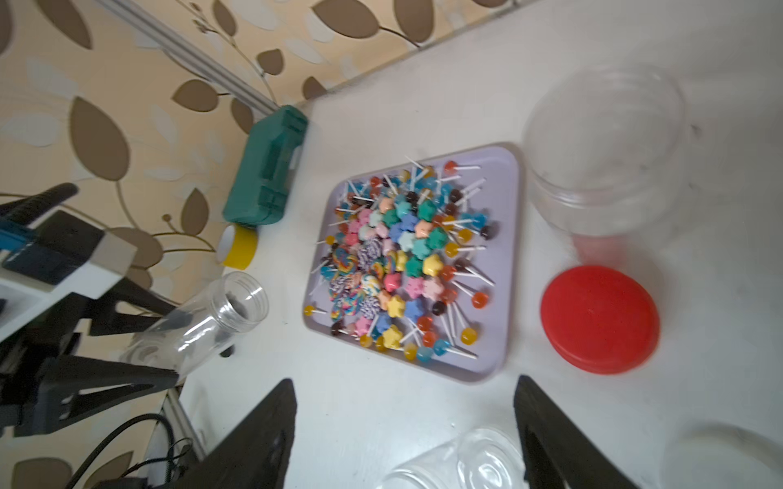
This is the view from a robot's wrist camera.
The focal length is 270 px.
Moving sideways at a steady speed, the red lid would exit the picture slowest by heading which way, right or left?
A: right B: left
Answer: B
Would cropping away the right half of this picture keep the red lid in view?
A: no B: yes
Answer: A
